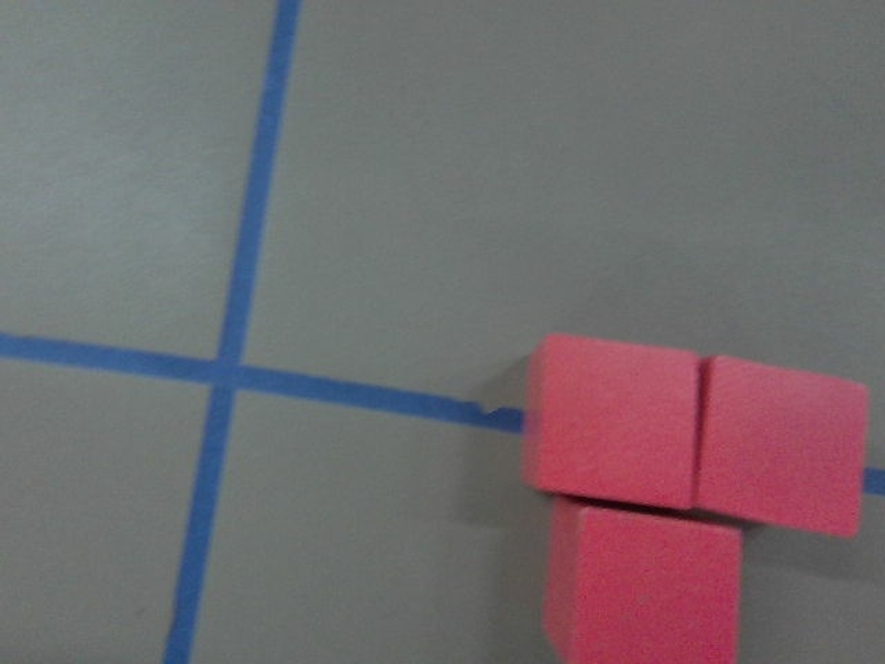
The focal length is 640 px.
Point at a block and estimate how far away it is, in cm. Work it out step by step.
Location: (610, 404)
Edge pixels: (602, 499), (622, 344)
Span in pixels = √((622 − 602)² + (499 − 344)²) = 156 px
True span ≈ 4.6 cm
Distance from the camera = focal length × true span ÷ span in pixels = 640 × 4.6 ÷ 156 = 18.9 cm
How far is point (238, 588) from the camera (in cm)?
22.7
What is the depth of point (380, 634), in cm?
22.7
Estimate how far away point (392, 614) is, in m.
0.228
